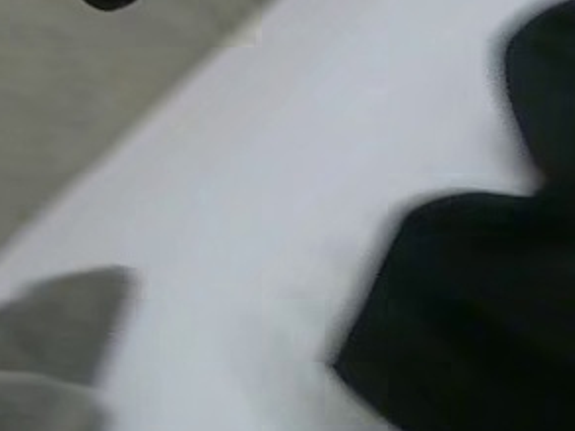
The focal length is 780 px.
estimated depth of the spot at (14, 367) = 16in
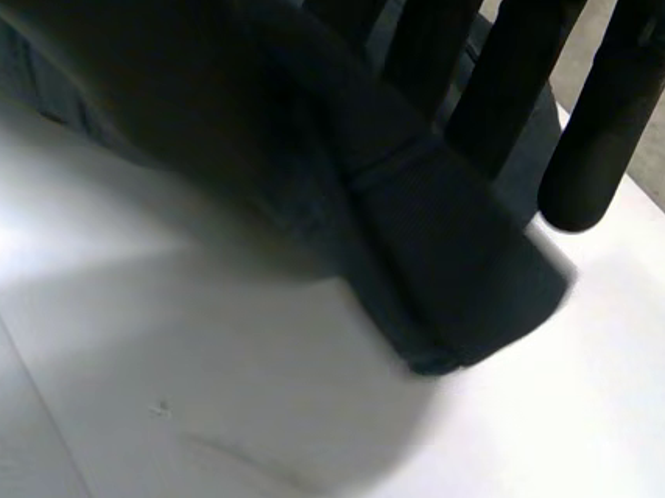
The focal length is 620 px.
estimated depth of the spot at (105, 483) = 5in
